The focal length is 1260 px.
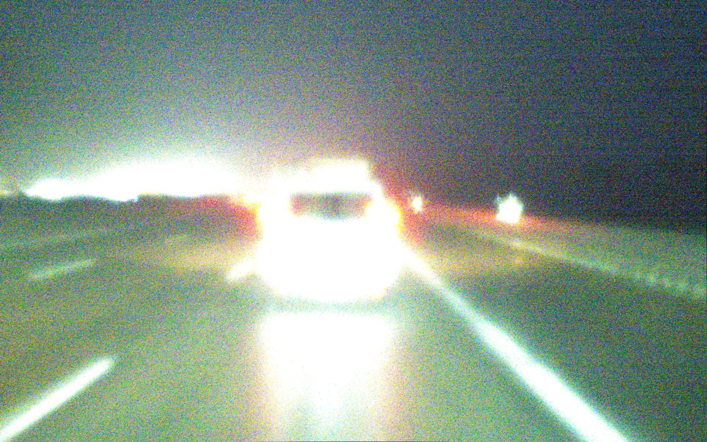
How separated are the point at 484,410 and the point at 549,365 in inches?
103

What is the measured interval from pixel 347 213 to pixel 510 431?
7500mm

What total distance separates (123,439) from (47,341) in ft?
19.1

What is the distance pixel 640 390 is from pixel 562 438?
8.35ft

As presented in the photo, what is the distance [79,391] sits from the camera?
9953 mm

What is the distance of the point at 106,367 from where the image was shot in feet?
36.6

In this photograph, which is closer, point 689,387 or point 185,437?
point 185,437

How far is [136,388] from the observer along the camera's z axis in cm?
1016

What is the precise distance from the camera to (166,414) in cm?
912

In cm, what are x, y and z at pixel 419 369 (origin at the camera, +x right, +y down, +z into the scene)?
(63, 140, 1166)

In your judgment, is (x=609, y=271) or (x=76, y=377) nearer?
(x=76, y=377)

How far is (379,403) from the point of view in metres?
9.53

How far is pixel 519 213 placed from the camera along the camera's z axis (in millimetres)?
38370

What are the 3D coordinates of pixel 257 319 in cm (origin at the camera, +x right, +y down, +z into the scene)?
(-116, 127, 1569)

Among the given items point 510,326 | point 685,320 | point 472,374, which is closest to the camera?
point 472,374

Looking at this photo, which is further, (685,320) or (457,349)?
(685,320)

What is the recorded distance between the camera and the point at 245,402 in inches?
377

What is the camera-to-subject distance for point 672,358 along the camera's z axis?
1263cm

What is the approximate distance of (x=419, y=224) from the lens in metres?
15.9

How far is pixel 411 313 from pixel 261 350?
3465 mm

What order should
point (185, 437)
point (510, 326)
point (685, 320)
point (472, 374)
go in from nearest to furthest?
point (185, 437) < point (472, 374) < point (510, 326) < point (685, 320)

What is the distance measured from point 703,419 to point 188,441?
3679 mm

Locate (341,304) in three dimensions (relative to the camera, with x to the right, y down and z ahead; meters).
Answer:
(-0.12, 1.09, 15.62)
